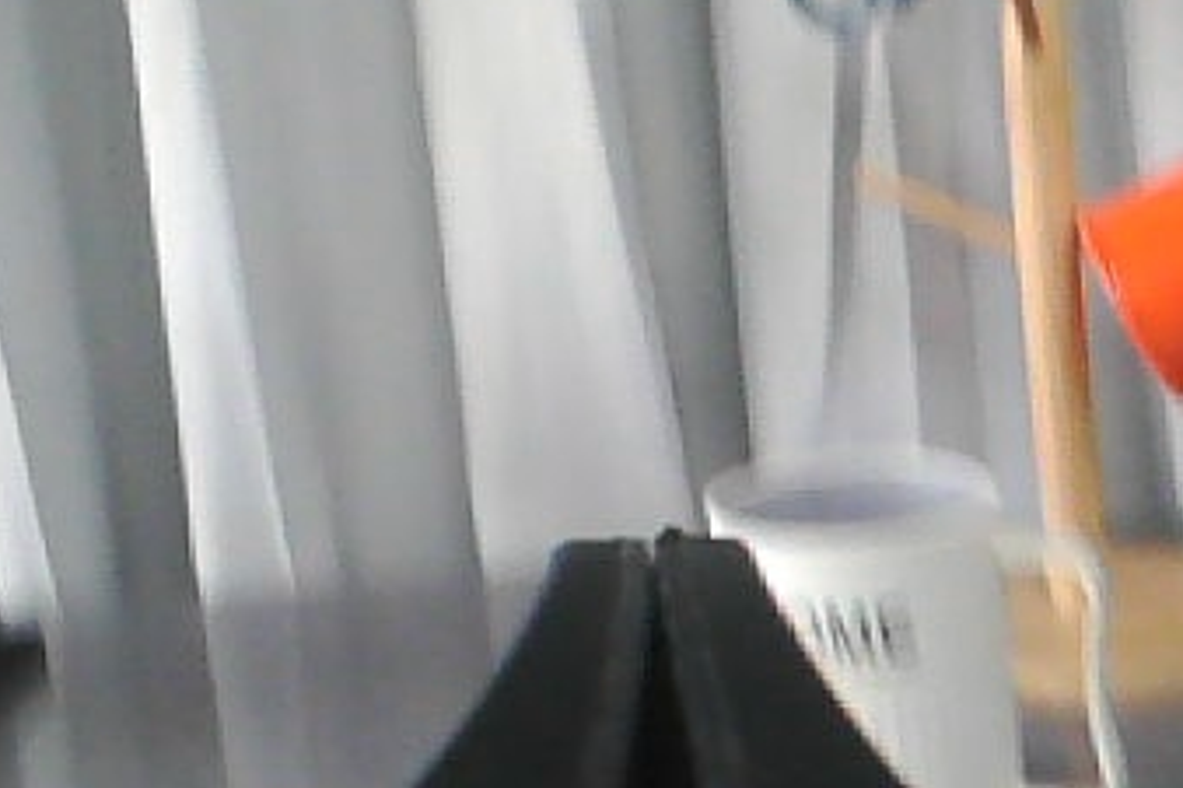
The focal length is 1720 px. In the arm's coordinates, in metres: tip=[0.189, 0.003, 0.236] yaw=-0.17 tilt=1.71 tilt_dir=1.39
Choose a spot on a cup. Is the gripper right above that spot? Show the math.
Cup: pixel (908, 628)
Going straight down, the gripper lands: below the picture
Error right in the picture ≈ 0.049 m
Error up in the picture ≈ 0.311 m
Picture right, in the arm's axes = (cos(yaw), sin(yaw)) = (cos(-0.17), sin(-0.17)) = (0.986, -0.169)
Picture up, in the arm's axes = (-sin(yaw), cos(yaw)) = (0.169, 0.986)
Move = error right × picture right + error up × picture up = 0.049 × (0.986, -0.169) + 0.311 × (0.169, 0.986) = (0.101, 0.298) m
New position = tip + move = (0.189, 0.003) + (0.101, 0.298) = (0.290, 0.301) m
Length of the move = √(0.101² + 0.298²) = 0.315 m
Lined up (within 0.02 m)? 0.315 ≥ 0.02, so no
